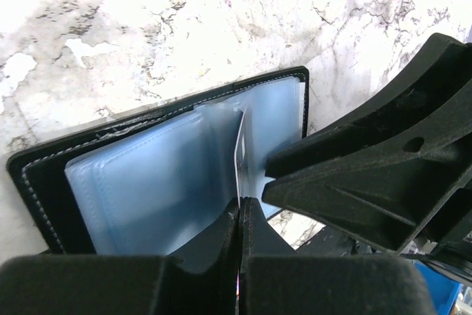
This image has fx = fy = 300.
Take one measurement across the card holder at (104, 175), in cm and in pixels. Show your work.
Real span ≈ 15.4 cm
Edges: (35, 220), (304, 134)
Span in pixels = sqrt((304 - 35)^2 + (220 - 134)^2) = 282 px
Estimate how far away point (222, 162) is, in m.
0.156
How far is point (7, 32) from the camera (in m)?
0.088
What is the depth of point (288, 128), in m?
0.188
